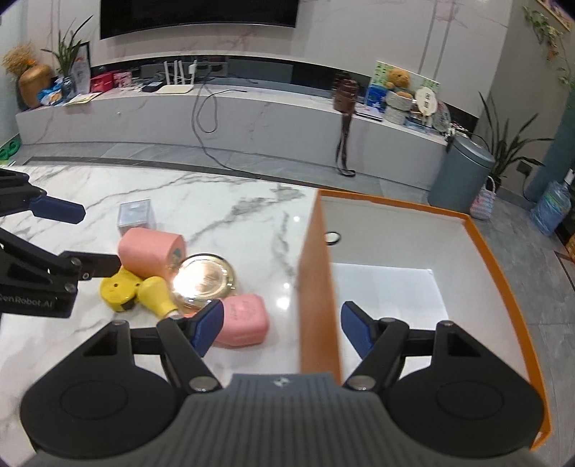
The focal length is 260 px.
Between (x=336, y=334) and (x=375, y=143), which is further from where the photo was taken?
(x=375, y=143)

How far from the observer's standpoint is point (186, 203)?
1.356ft

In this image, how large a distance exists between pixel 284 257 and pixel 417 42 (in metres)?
1.443

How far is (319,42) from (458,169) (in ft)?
3.128

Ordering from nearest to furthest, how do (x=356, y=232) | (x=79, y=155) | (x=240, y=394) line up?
(x=240, y=394) < (x=356, y=232) < (x=79, y=155)

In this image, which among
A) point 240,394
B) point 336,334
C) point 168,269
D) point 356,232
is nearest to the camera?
point 240,394

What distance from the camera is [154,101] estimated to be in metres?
1.189

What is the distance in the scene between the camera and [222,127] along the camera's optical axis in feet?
4.183

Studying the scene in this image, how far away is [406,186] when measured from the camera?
1.355 metres

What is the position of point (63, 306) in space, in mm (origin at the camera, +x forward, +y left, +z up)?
(107, 120, -35)

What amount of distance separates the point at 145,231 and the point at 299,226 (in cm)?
22.1

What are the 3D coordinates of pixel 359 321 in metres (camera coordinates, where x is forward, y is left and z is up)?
(0.114, -0.034, -0.035)

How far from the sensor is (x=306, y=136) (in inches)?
49.91

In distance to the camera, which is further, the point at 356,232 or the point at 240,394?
the point at 356,232

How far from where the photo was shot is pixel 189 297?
0.867 feet

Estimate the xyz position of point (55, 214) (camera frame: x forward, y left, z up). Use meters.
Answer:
(0.161, 0.187, 0.023)

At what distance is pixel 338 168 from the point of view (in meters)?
1.357

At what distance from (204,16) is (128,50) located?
0.615m

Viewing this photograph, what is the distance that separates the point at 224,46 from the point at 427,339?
1.607 m

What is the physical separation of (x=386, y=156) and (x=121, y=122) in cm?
151.8

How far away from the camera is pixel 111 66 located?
1.264 metres

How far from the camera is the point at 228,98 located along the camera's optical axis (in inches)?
45.92

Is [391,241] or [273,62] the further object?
[273,62]
